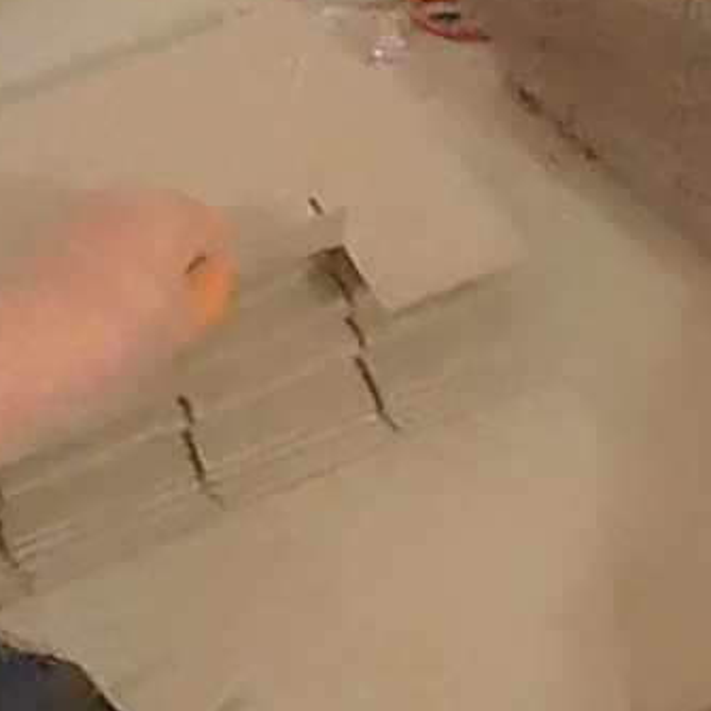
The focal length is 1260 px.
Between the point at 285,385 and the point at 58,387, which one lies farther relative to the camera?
the point at 285,385

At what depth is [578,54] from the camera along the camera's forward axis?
1.992 ft

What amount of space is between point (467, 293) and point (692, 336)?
0.11 meters

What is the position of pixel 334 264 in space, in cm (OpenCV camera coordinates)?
(-0.9, -4.2, 58.2)

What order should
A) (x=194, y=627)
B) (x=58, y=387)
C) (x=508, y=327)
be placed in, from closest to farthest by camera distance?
(x=58, y=387) < (x=194, y=627) < (x=508, y=327)

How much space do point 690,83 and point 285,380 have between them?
0.750 feet

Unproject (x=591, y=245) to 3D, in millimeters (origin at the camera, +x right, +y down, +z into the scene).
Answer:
(116, -54, 613)

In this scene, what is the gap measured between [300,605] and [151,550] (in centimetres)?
6.6

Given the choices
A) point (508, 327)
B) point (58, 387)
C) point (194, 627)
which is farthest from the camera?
point (508, 327)

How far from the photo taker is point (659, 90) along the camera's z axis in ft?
1.88

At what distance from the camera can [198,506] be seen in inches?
21.82

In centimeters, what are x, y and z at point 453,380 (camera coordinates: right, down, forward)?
(4.5, 1.1, 57.5)

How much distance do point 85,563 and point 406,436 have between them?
0.14 m

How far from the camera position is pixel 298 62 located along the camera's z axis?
26.55 inches

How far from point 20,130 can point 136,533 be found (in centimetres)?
22.2

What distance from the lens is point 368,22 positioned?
71.0cm

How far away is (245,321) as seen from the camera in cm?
57.2

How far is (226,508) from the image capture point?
1.820 ft

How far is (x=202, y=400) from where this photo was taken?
56.2 centimetres

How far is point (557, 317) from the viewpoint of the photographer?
0.59 m

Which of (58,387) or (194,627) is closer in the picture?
(58,387)

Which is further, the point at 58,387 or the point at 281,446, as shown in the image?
the point at 281,446

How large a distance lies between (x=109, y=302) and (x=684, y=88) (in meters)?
0.28
